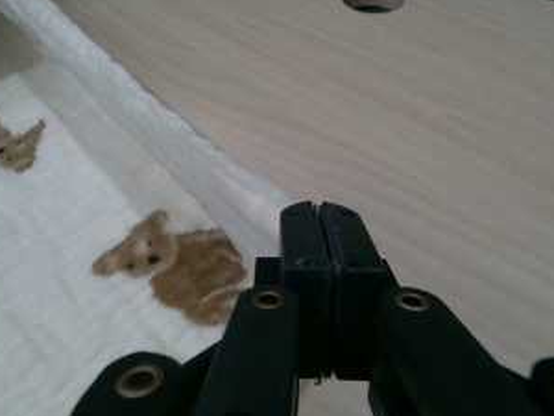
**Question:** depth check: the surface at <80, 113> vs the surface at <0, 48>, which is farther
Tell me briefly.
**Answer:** Looks like the surface at <0, 48>.

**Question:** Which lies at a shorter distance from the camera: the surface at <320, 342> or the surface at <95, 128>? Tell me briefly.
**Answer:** That would be the surface at <320, 342>.

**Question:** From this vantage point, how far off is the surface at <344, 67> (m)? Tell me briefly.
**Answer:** Its depth is about 0.265 m.

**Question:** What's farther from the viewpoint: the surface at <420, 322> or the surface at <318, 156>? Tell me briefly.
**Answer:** I think the surface at <318, 156>.

